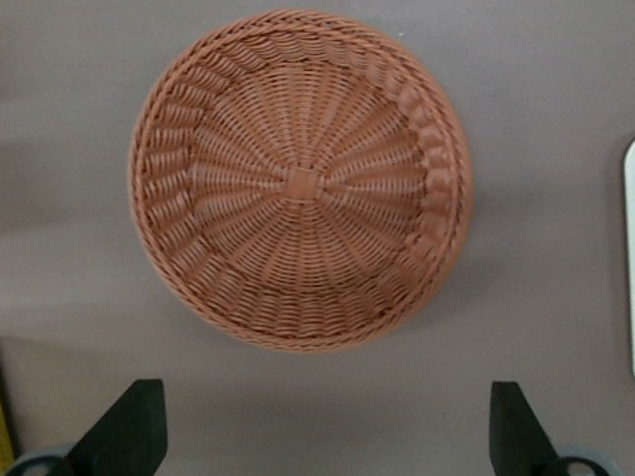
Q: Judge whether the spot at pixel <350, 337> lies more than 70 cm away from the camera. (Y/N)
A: N
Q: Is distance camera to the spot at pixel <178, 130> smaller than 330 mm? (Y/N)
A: N
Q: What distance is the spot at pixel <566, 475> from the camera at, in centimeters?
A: 10.0 cm
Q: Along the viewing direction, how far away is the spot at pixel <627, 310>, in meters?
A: 0.511 m
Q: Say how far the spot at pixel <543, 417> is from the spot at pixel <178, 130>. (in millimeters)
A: 454 mm
